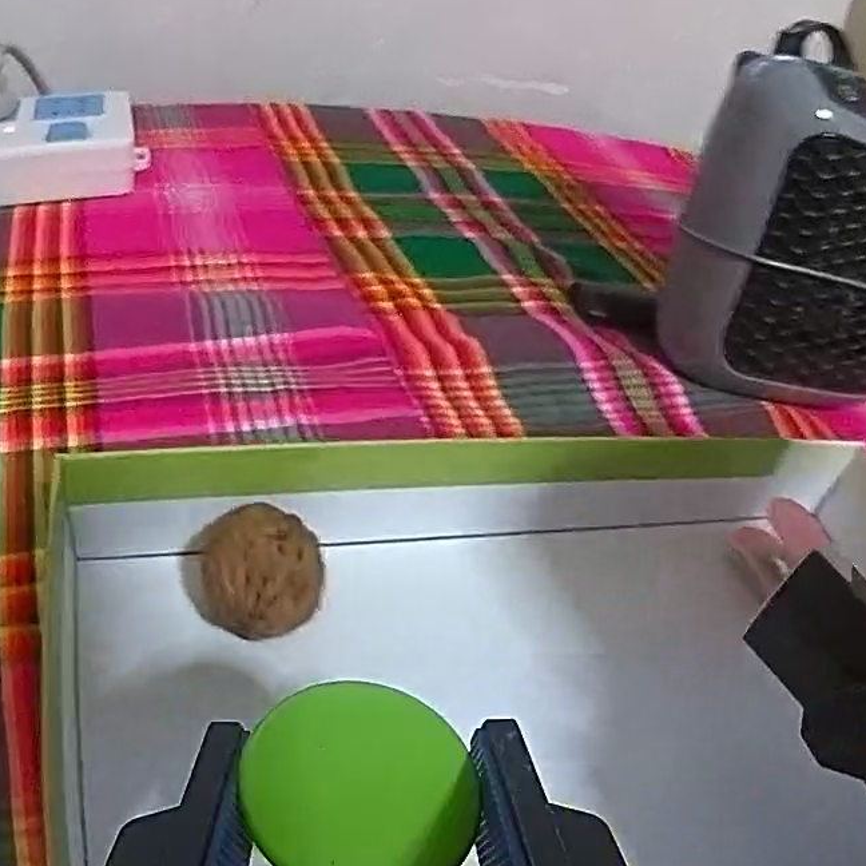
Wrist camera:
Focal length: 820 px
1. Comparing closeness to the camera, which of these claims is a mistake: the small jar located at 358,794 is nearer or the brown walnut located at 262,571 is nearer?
the brown walnut is nearer
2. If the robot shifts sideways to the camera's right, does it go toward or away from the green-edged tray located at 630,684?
toward
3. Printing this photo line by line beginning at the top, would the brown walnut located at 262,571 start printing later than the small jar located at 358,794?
no
